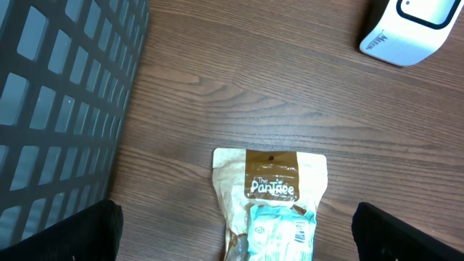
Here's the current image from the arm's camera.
If you start at the barcode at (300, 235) and move toward the snack pouch in the picture, do you go down or up?
=> Up
quick one: gripper goes right, does it move away from the barcode?
=> No
Along the gripper's pointing axis, does a displacement of 30 centimetres bring the fingertips beyond the plane level with the snack pouch?
=> Yes
